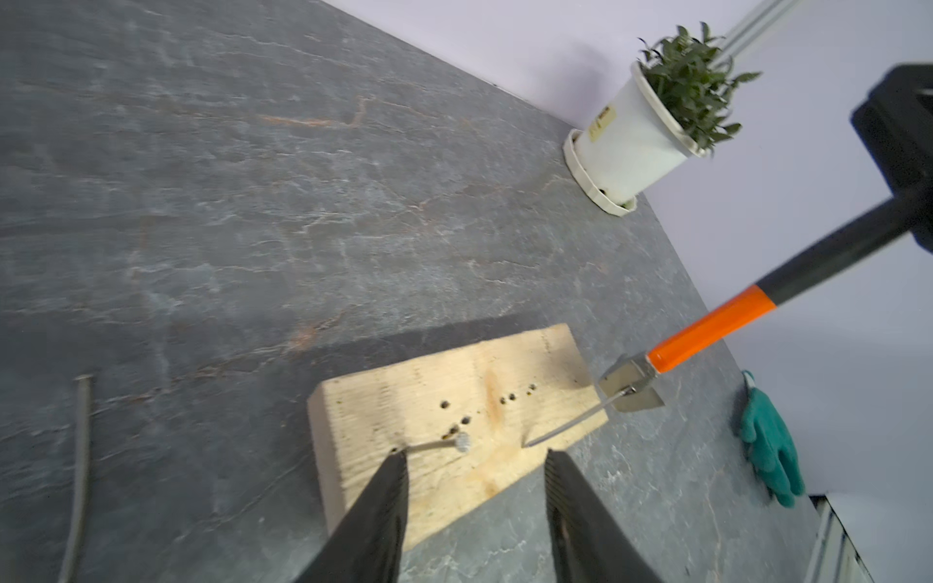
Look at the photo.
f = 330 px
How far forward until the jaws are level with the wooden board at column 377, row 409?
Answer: ~5.9 centimeters.
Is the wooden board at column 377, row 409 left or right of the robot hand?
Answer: Left.
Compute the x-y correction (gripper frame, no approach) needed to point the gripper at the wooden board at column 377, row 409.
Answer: 4.7 centimeters to the left, 3.8 centimeters down.
